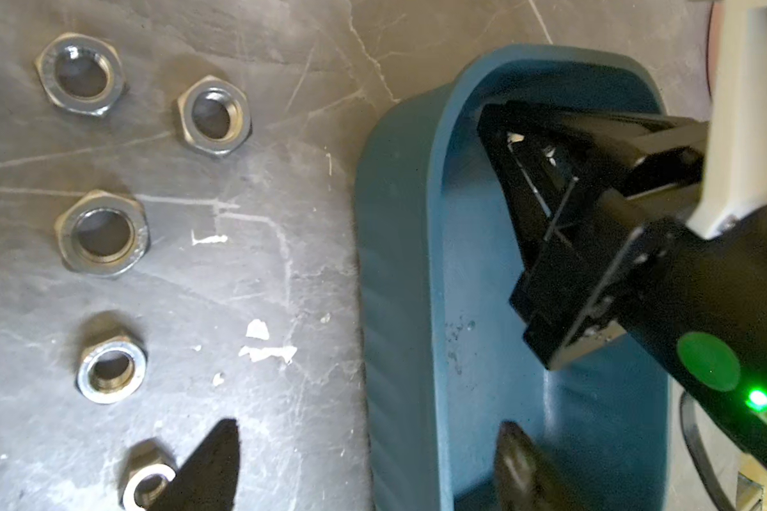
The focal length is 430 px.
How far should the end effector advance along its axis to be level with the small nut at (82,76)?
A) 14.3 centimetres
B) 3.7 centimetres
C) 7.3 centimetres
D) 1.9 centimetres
C) 7.3 centimetres
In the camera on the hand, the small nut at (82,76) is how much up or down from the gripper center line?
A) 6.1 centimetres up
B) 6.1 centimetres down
A) 6.1 centimetres up
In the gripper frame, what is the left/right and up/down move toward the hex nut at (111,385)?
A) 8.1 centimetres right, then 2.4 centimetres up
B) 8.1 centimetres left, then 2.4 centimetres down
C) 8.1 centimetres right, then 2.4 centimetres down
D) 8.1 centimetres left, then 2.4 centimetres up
B) 8.1 centimetres left, then 2.4 centimetres down
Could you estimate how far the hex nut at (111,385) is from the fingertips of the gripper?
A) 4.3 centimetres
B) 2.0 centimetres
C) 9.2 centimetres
C) 9.2 centimetres
